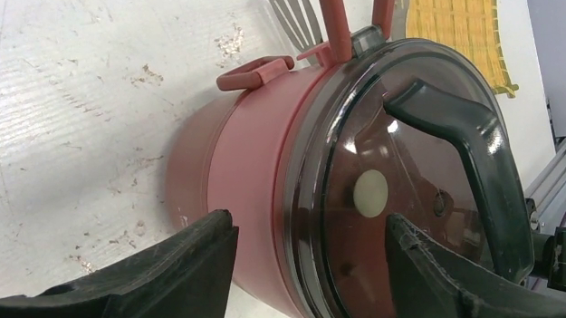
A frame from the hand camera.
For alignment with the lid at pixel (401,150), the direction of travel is right.
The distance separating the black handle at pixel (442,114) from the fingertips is 6.3 cm.
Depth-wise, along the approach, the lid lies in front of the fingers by 3.0 cm.
